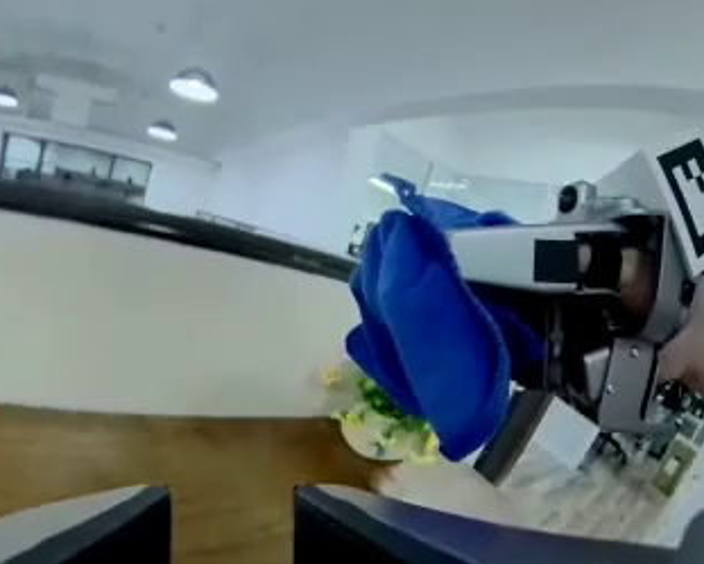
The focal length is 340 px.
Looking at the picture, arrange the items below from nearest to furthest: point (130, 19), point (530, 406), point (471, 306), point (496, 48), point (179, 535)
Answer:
point (471, 306)
point (179, 535)
point (530, 406)
point (496, 48)
point (130, 19)

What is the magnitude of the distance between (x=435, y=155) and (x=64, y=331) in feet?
14.093

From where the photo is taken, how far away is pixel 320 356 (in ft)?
1.896

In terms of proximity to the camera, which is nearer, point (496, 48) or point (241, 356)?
point (241, 356)

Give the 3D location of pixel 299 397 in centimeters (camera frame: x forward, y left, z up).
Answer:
(57.4, 8.3, -20.1)

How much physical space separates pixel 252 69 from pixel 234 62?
0.241 m

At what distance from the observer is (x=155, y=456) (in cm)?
34.0

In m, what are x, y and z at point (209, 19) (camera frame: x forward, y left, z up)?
(3.071, 1.300, 2.929)

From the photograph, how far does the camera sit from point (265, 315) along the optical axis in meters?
0.495

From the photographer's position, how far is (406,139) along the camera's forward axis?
3864 millimetres

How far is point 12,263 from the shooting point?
264 mm

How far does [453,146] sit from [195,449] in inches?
166.89

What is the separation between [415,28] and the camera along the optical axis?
2404mm

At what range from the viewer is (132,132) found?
478.7 centimetres

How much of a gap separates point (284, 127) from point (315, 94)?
70.4 centimetres

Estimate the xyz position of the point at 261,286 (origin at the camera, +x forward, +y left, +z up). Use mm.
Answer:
(479, 127, -5)

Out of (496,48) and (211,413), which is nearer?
(211,413)

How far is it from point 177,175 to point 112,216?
5.754m

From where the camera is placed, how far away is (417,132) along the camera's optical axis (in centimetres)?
374.3

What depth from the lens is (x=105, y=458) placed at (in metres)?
0.293

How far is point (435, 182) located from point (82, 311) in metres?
4.362

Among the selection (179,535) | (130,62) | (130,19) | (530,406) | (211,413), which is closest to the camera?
(179,535)

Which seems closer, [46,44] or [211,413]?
[211,413]
